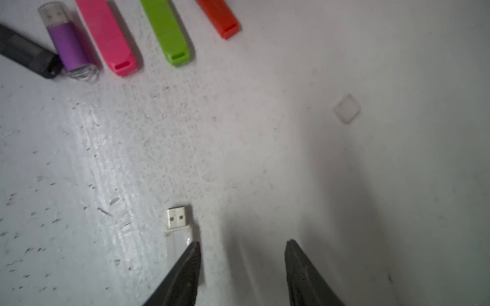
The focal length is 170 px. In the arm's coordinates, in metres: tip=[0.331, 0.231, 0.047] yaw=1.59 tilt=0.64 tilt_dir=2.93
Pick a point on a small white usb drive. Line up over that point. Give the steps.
Small white usb drive: pixel (179, 238)
Going straight down, the gripper lands at: (237, 232)
Error right in the image: about -0.040 m
Error up in the image: about -0.003 m
Image right, in the arm's axes = (cos(yaw), sin(yaw)) = (cos(1.59), sin(1.59)) = (-0.019, 1.000)
Image up, in the arm's axes = (-sin(yaw), cos(yaw)) = (-1.000, -0.019)
Move = error right * image right + error up * image up = -0.040 * (-0.019, 1.000) + (-0.003) * (-1.000, -0.019) = (0.004, -0.040) m
Goal = tip + move = (0.331, 0.231) + (0.004, -0.040) = (0.335, 0.191) m
Length of the move = sqrt(0.004^2 + (-0.040)^2) = 0.040 m
Lined up to begin with (within 0.02 m)? 0.040 >= 0.02, so no
